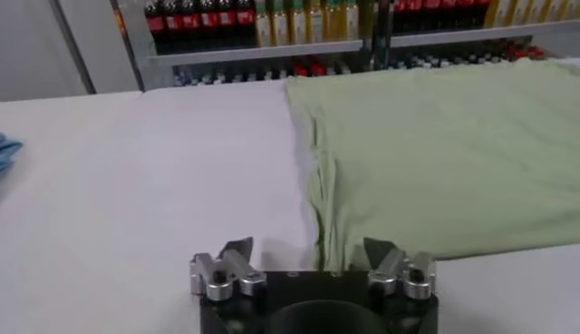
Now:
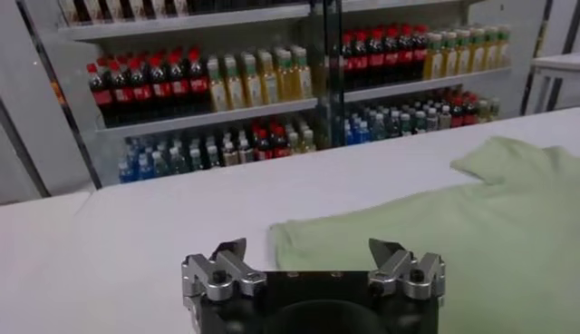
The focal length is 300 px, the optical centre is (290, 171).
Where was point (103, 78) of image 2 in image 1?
[157, 5]
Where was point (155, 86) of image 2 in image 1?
[203, 16]
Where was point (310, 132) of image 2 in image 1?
hidden
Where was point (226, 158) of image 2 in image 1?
hidden
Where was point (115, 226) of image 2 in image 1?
[162, 116]
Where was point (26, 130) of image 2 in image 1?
[89, 57]
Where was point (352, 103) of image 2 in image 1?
[399, 50]
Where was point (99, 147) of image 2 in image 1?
[150, 73]
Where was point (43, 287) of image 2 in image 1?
[105, 148]
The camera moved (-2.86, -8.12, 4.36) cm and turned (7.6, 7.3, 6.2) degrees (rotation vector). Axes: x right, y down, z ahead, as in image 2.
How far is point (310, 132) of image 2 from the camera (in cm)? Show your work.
Same point in image 1: hidden, so can't triangulate
Depth by eye ~ 133.8 cm
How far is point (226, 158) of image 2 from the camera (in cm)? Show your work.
Same point in image 1: hidden, so can't triangulate
Depth by eye ~ 128.5 cm
